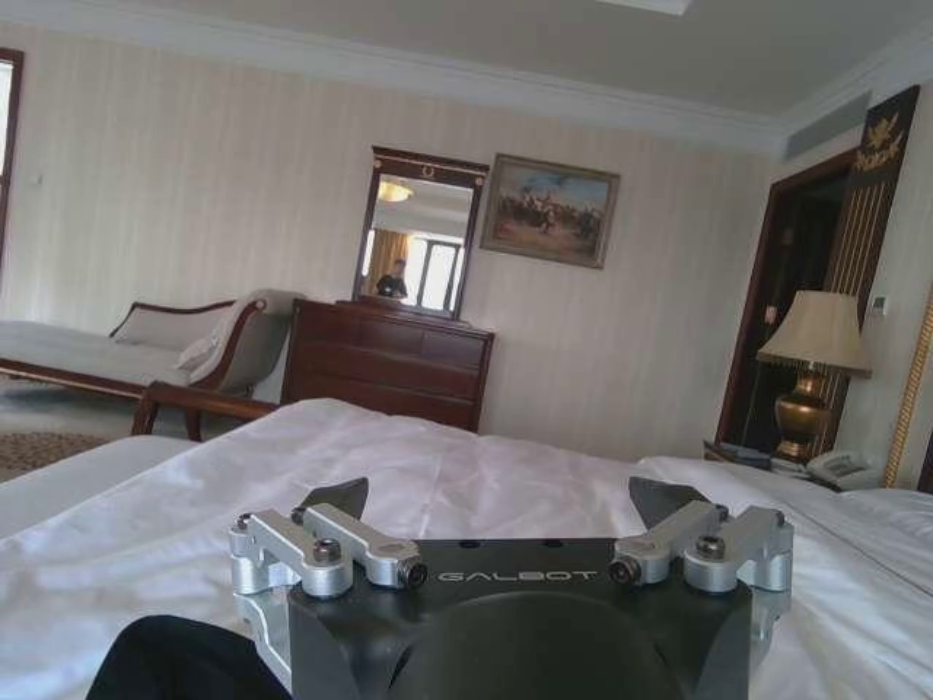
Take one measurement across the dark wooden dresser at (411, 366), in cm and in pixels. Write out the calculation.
Actual size ~ 110.1 cm
Edge pixels: (291, 348), (484, 377)
Size in pixels = sqrt((484 - 291)**2 + (377 - 348)**2) = 195 px
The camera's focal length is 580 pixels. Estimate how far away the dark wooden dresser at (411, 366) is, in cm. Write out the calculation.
Distance from the camera = focal length * actual size / size in pixels = 580 * 110.1 / 195 = 327.5 cm
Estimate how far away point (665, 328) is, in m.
3.63
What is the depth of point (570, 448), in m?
3.70
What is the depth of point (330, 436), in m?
1.40
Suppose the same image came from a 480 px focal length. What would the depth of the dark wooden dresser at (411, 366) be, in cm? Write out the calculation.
Distance from the camera = focal length * actual size / size in pixels = 480 * 110.1 / 195 = 271.0 cm
